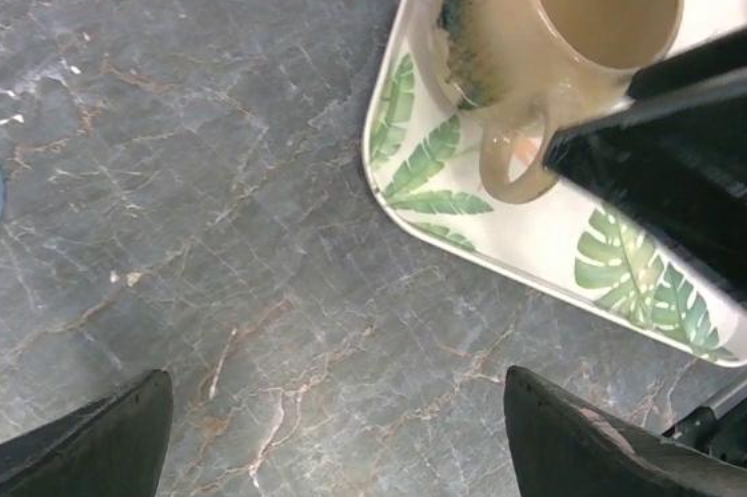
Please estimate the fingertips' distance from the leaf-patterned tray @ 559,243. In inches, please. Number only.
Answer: 8.9
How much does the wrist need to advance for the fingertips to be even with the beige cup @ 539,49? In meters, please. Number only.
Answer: 0.142
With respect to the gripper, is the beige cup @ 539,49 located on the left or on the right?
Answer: right
